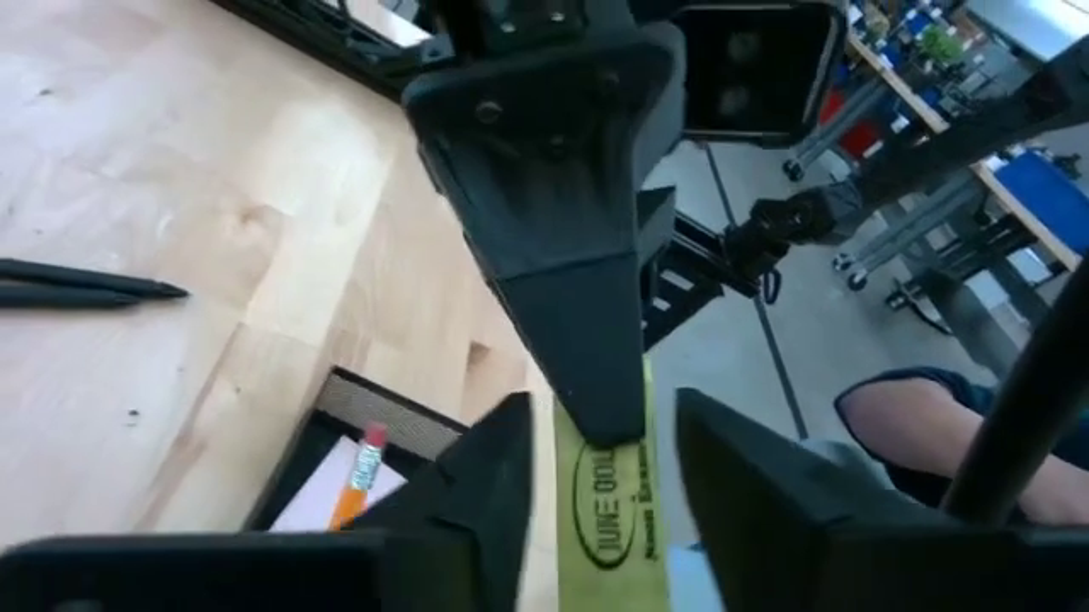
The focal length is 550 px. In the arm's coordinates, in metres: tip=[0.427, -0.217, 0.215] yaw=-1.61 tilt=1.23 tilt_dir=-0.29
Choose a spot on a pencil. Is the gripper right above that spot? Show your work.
Pencil: pixel (359, 476)
Going straight down, the gripper lands at: (599, 407)
Gap right in the picture: about -0.021 m
Gap up in the picture: about 0.018 m (measured parallel to the ground, though from here the point appears below the landing spot)
Picture right, in the arm's axes = (cos(yaw), sin(yaw)) = (cos(-1.61), sin(-1.61)) = (-0.039, -0.999)
Picture up, in the arm's axes = (-sin(yaw), cos(yaw)) = (0.999, -0.039)
Move = gap right * picture right + gap up * picture up = -0.021 * (-0.039, -0.999) + 0.018 * (0.999, -0.039) = (0.019, 0.020) m
Target = tip + move = (0.427, -0.217) + (0.019, 0.020) = (0.446, -0.197) m
Length of the move = sqrt(0.019^2 + 0.020^2) = 0.028 m
Lined up (within 0.02 m)? 0.028 >= 0.02, so no
